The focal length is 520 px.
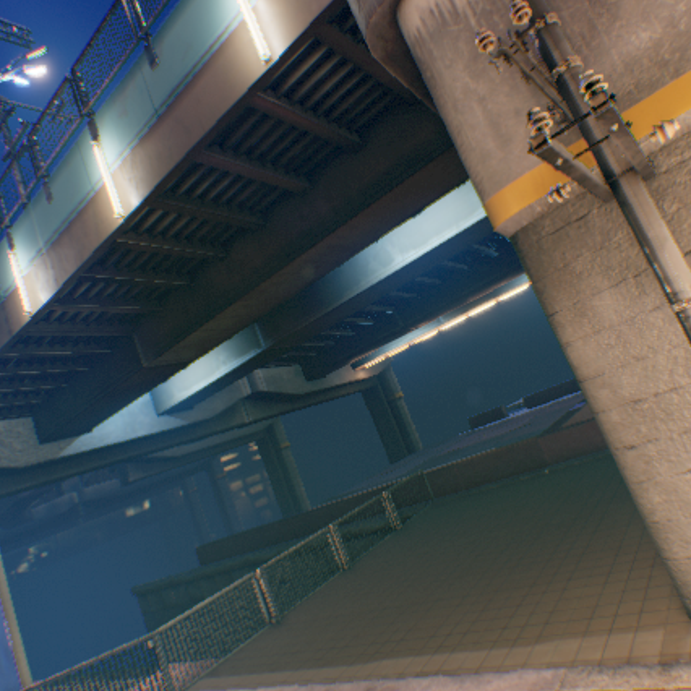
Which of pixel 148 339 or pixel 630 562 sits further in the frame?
pixel 148 339

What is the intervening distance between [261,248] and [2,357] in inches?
357

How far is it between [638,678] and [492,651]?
2033mm

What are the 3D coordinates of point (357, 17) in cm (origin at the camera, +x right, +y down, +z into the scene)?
(17, -438, 674)

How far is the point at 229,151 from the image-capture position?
1100 centimetres

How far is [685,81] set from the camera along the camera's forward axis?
14.9ft

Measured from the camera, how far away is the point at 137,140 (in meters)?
11.0

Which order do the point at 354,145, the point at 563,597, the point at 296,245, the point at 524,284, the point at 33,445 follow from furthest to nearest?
1. the point at 524,284
2. the point at 33,445
3. the point at 296,245
4. the point at 354,145
5. the point at 563,597

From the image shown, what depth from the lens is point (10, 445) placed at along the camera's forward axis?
72.4ft

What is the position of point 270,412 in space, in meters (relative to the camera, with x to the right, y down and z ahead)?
(-4.81, 4.31, 34.48)

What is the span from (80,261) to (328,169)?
637cm

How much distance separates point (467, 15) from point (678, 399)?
479 centimetres

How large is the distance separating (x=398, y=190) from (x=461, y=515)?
28.0 ft

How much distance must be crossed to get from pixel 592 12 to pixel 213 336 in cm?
1437

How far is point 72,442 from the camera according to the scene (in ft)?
78.0

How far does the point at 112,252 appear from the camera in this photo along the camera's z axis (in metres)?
13.5

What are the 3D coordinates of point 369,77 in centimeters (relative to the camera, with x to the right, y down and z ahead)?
(49, -535, 1010)

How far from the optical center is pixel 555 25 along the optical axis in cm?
367

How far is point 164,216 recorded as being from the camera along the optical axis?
12.6 meters

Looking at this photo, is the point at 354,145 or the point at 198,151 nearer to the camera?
the point at 198,151

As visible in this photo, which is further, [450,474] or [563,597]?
[450,474]

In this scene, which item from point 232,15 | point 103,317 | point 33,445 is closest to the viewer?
point 232,15

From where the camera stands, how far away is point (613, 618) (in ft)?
19.1
